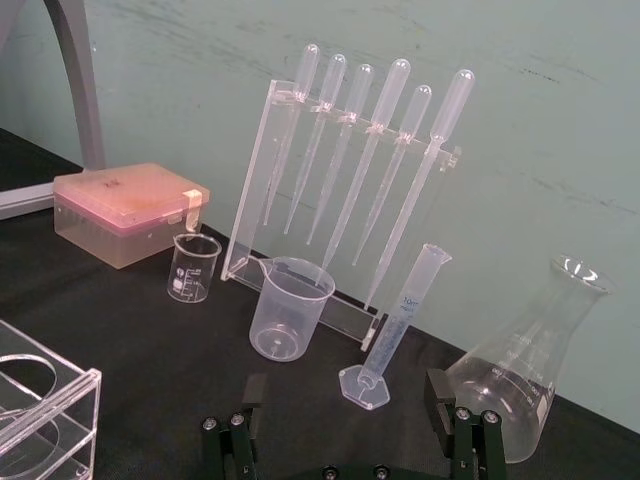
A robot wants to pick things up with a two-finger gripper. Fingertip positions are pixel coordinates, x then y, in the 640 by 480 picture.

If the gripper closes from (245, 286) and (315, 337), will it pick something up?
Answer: Yes

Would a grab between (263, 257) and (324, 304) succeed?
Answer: No

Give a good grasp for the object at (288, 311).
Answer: [[239, 288], [335, 322]]

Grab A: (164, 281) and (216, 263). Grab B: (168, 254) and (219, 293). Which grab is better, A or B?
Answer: B

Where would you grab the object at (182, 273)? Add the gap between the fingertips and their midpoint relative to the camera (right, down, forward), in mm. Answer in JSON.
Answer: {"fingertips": [[163, 252], [225, 295]], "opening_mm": 77, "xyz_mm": [-114, 23, 344]}

